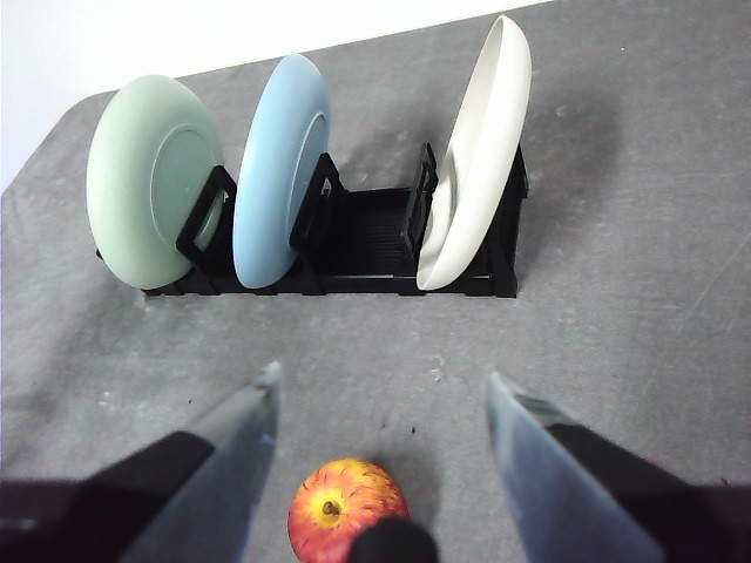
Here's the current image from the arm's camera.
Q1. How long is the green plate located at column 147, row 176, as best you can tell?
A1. 179 millimeters

